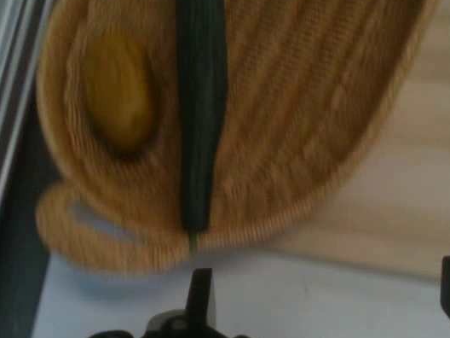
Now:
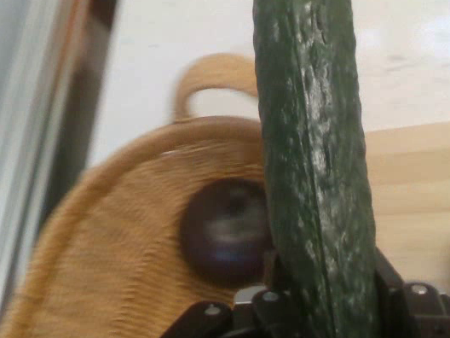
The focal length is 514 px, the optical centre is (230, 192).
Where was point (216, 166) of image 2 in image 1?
out of view
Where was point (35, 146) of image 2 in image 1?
out of view
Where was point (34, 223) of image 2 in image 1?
out of view
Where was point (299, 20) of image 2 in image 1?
out of view
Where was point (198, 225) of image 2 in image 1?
out of view
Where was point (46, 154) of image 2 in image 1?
out of view
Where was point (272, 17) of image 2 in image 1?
out of view
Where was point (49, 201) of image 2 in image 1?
out of view
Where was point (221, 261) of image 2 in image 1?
out of view
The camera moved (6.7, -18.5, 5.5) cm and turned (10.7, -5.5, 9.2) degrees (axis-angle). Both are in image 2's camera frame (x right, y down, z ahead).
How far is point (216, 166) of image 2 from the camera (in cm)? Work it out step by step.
Same point in image 1: out of view, so can't triangulate
Estimated depth ~ 38.0 cm
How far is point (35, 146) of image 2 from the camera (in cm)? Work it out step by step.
Same point in image 1: out of view, so can't triangulate
Estimated depth ~ 61.5 cm
